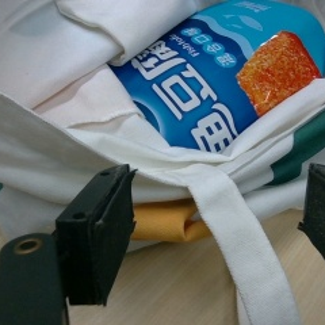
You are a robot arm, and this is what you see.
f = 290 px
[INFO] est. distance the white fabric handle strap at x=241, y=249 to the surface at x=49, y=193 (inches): 3.8
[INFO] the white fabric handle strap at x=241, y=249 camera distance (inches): 5.1
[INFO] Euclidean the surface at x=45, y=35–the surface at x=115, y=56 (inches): 1.9
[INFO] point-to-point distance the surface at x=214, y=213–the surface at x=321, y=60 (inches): 7.4
